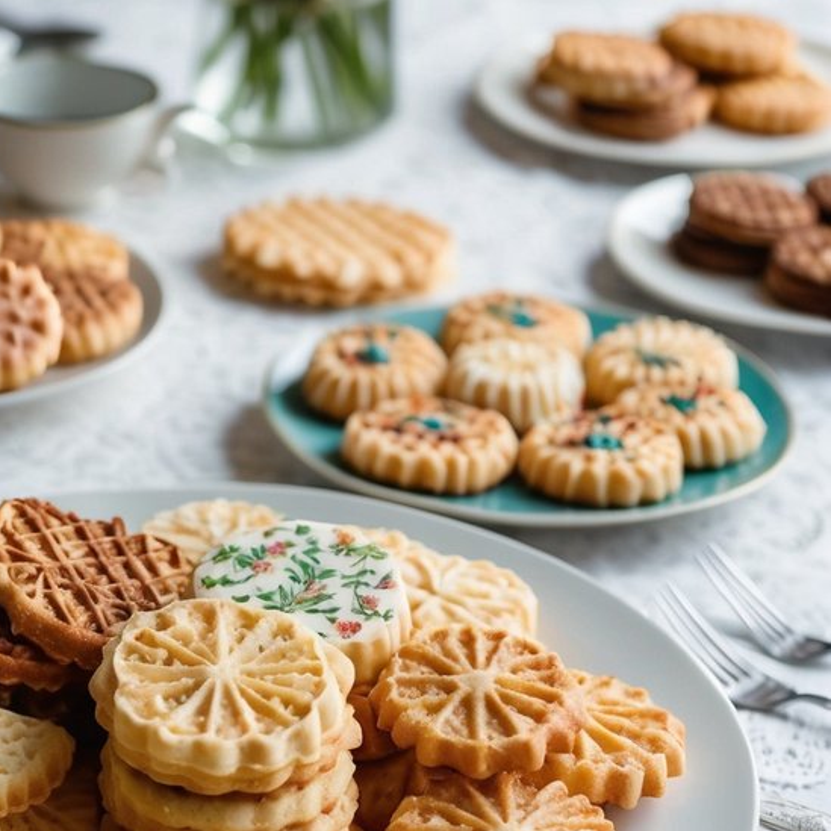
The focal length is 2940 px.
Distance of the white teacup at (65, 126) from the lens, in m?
roughly 1.171 meters

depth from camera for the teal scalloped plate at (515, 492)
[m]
roughly 0.998 meters

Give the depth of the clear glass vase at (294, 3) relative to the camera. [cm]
roughly 125.8 centimeters

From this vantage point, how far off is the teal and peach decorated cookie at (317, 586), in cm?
roughly 85.0 centimeters

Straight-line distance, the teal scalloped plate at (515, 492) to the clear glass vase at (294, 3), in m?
roughly 0.328 meters

